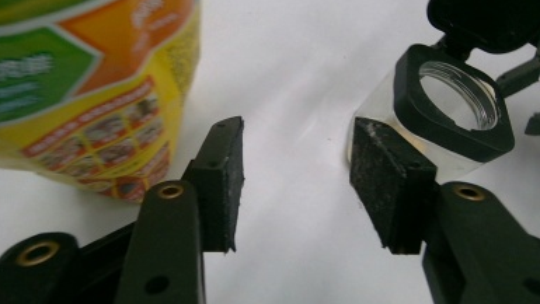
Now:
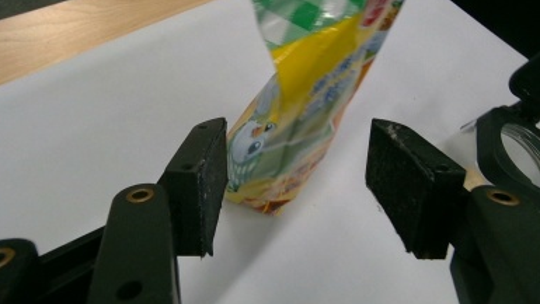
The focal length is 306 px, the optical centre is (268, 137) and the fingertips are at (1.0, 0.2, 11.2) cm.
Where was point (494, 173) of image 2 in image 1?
[410, 117]
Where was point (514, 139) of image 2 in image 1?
[439, 79]
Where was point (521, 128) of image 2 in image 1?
[446, 65]
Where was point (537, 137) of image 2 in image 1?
[468, 75]
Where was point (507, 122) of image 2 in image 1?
[428, 60]
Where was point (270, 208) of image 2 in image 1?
[119, 190]
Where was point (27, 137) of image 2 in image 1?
out of view
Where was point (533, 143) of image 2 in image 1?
[464, 83]
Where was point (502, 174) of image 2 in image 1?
[419, 117]
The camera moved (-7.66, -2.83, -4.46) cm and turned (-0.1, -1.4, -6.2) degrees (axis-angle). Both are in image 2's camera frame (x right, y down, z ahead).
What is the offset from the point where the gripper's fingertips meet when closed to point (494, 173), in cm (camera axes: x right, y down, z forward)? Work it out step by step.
In image 1: (410, 117)
Lens distortion: small
With the camera's turn undone = (410, 117) rotated by (0.1, 1.4, 6.2) degrees = (421, 132)
Disparity in x = 421 - 494 = -73 px
Pixels from centre = 421 - 268 = 153 px
Depth = (focal length * move right - pixels from centre * move ahead) / disparity = (306 * (-7.66) - 153 * (-4.46)) / (-73) = (-2343.96 - (-682.38)) / (-73) = -1661.58 / (-73) = 22.8 cm
Right of the camera ≈ 17.1 cm
Down from the camera ≈ 2.7 cm
From the fingertips = (right, down, depth) - fingertips = (17.1, 2.7, 22.8) - (1.0, 0.2, 11.2) = (16.1, 2.5, 11.6) cm
Between the fingers? no
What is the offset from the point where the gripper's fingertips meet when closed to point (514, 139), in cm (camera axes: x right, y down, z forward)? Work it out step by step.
In image 1: (439, 79)
Lens distortion: small
With the camera's turn undone = (439, 79) rotated by (0.1, 1.4, 6.2) degrees = (454, 97)
Disparity in x = 454 - 514 = -60 px
Pixels from centre = 454 - 268 = 186 px
Depth = (focal length * move right - pixels from centre * move ahead) / disparity = (306 * (-7.66) - 186 * (-4.46)) / (-60) = (-2343.96 - (-829.56)) / (-60) = -1514.4 / (-60) = 25.2 cm
Right of the camera ≈ 20.5 cm
Down from the camera ≈ 0.2 cm
From the fingertips = (right, down, depth) - fingertips = (20.5, 0.2, 25.2) - (1.0, 0.2, 11.2) = (19.5, 0.0, 14.0) cm
Between the fingers? no
